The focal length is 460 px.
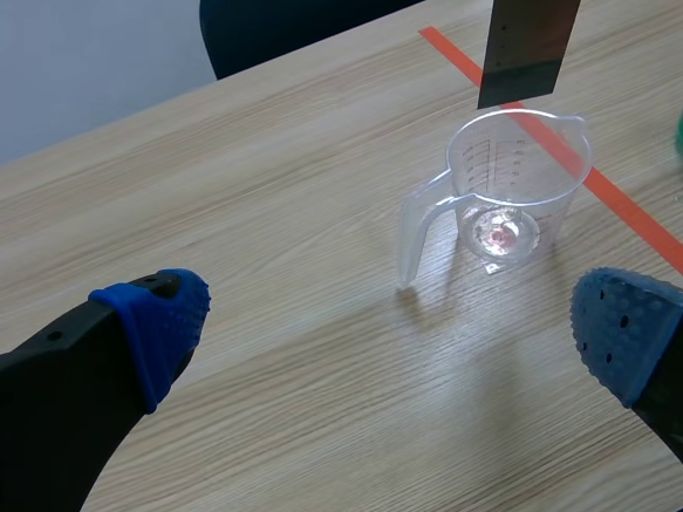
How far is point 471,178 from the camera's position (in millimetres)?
366

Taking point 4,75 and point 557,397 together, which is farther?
point 4,75

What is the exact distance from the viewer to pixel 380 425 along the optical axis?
300 mm

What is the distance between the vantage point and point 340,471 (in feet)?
0.944

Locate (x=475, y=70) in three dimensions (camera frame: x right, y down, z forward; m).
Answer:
(0.147, -0.204, 0.506)

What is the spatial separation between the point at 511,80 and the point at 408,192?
141 mm

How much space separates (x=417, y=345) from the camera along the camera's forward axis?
1.077 feet

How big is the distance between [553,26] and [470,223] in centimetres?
13.0

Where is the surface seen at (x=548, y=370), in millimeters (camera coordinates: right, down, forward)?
(138, 77, 300)

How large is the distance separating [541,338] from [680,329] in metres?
0.256

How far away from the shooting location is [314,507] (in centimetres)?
27.8

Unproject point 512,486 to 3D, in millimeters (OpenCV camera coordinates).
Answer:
(101, 137, 264)

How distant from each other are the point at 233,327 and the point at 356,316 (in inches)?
3.90

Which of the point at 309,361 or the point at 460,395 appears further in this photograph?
the point at 309,361

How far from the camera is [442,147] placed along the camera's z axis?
1.456 ft

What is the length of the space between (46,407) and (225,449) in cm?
26.8

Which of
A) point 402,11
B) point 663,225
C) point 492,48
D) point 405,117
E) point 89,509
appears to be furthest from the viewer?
point 402,11

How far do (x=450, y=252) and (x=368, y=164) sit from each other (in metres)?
0.131

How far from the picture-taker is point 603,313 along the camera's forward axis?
0.306 feet

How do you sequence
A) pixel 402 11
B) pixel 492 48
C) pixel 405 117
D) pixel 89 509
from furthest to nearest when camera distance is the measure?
1. pixel 402 11
2. pixel 405 117
3. pixel 89 509
4. pixel 492 48

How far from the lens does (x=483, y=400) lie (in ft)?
0.973

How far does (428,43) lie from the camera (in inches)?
21.77

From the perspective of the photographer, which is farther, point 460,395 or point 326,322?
point 326,322
